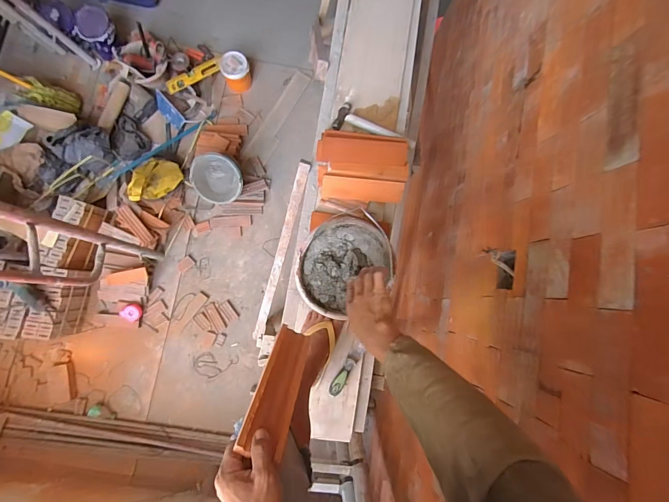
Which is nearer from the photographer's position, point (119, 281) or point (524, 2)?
point (524, 2)

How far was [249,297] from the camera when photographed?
6.241ft

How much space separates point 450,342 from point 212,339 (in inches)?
52.62

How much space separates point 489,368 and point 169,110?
2.02 meters

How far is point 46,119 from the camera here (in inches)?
71.59

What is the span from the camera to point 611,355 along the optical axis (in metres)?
0.51

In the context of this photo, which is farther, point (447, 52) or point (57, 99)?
point (57, 99)

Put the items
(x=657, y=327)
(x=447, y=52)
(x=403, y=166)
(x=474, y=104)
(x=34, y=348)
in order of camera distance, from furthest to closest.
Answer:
(x=34, y=348) > (x=447, y=52) > (x=474, y=104) > (x=403, y=166) > (x=657, y=327)

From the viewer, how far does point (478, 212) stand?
101.4 centimetres

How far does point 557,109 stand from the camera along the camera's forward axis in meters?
0.72

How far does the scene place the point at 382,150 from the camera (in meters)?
0.91

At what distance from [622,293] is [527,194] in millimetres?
333

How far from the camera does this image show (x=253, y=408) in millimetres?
463

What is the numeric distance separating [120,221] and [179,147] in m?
0.54

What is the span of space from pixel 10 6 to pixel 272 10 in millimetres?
1357

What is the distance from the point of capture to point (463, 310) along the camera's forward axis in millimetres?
1005

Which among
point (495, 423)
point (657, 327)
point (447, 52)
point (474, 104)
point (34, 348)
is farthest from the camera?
point (34, 348)

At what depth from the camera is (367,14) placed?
106.2 cm

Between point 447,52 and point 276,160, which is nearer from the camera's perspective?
point 447,52

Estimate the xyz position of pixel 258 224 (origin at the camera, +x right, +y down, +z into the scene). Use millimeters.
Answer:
(-447, -158, 1949)

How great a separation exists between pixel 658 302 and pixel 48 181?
2379 mm

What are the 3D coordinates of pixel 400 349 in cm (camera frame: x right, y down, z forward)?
(9.0, 13.4, 45.4)

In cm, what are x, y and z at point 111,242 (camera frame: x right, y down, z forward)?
(-93.8, -3.6, 140.0)
